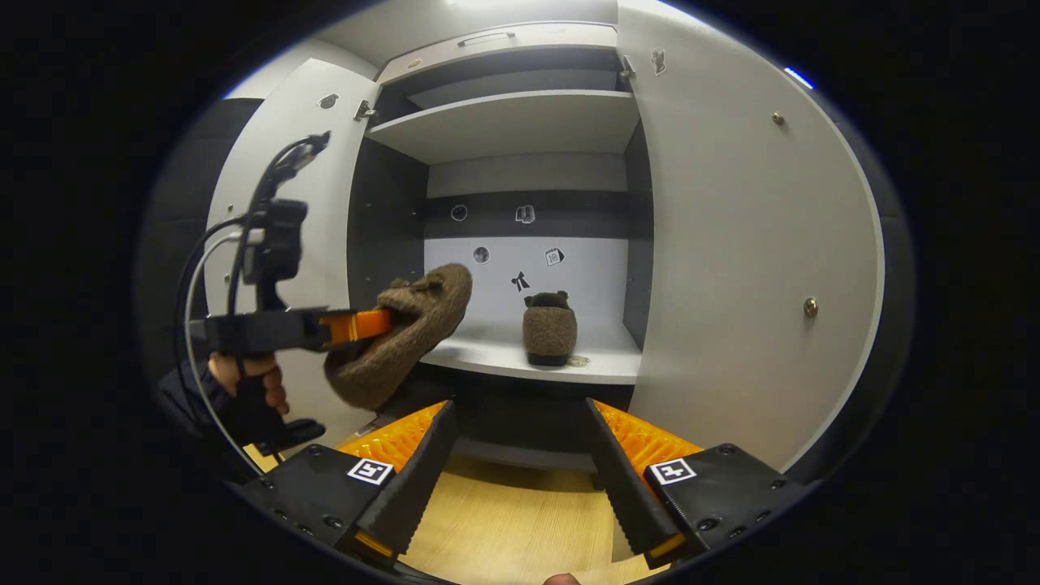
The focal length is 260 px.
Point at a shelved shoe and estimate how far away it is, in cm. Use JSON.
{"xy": [549, 329], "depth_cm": 32.6}
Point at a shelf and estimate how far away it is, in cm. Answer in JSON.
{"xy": [487, 357], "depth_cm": 36.2}
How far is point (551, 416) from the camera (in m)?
0.47
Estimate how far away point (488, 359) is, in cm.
35.6
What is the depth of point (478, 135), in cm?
42.3
